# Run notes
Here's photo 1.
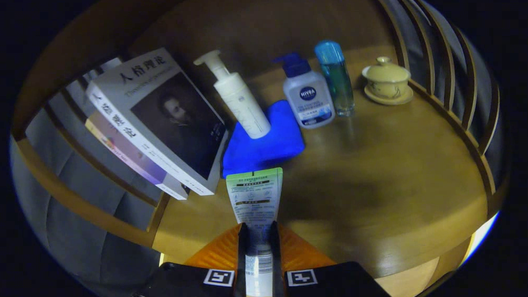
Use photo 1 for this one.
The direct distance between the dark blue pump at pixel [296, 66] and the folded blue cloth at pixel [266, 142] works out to 13.3 centimetres.
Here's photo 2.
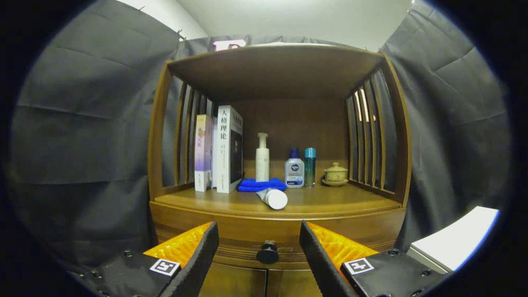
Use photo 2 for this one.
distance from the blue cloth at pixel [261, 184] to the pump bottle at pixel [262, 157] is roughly 10.4 centimetres
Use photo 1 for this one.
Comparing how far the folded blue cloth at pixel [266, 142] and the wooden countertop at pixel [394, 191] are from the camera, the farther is the folded blue cloth.
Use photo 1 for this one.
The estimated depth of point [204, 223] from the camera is 22.3 centimetres.
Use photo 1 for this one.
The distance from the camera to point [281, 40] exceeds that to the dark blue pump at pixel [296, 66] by 4.7 centimetres.
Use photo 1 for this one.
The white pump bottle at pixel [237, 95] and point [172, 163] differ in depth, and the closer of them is point [172, 163].
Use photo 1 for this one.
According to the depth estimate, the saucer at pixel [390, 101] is 20.6 centimetres from the camera.
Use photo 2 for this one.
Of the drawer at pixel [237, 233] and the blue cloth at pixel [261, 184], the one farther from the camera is the blue cloth.
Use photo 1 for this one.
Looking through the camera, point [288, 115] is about 28.7 centimetres away.
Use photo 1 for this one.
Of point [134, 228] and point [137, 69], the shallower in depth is point [137, 69].
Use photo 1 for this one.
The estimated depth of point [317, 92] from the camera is 21.1 centimetres.
